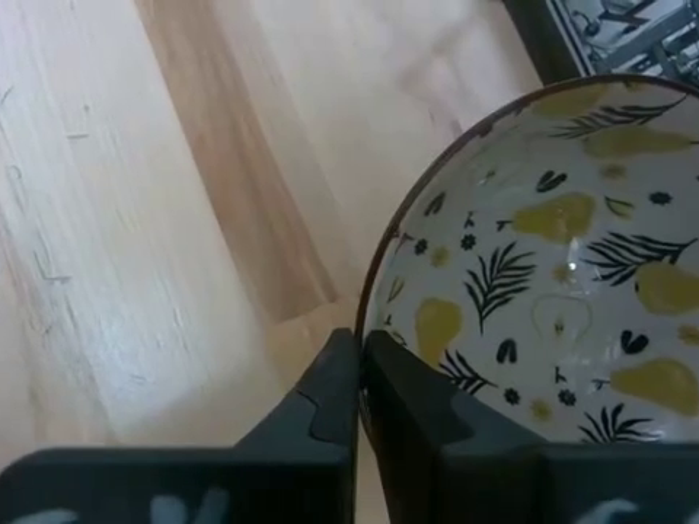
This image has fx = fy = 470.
Looking at this photo, is the point at (89,338) or the point at (342,40) farther from where the picture was taken?
Answer: point at (342,40)
I need to know: is the point at (488,415) over 2 in from the camera? Answer yes or no.
Answer: yes
Which one is deeper in the image, the point at (606,430) or the point at (107,352)?
Answer: point at (606,430)
Compute the depth of the point at (261,277) in camera coordinates. Give it in inches. Leave out the unit.
Answer: 5.4
Work out how far the point at (324,230) is from the camera's viewpoint. Give it in inches. Leave out the unit.
Answer: 6.1
Checking: how far is the point at (89,338) from the point at (107,352)? Give it in inches. Leave out the unit.
Answer: 0.2
